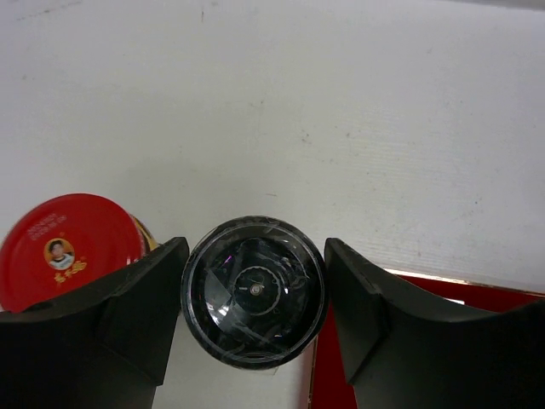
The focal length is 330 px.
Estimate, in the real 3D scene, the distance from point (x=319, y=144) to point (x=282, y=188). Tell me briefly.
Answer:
About 60 mm.
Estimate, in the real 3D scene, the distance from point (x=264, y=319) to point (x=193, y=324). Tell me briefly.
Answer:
About 27 mm.
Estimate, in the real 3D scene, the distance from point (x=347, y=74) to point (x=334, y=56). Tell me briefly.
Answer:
About 27 mm.
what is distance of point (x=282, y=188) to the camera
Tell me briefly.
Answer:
309 mm or so.
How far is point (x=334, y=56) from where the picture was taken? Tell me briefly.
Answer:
Estimated at 360 mm.
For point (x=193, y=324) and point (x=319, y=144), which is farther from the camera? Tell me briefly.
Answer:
point (x=319, y=144)
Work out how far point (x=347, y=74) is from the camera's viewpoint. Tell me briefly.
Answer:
353 mm or so.
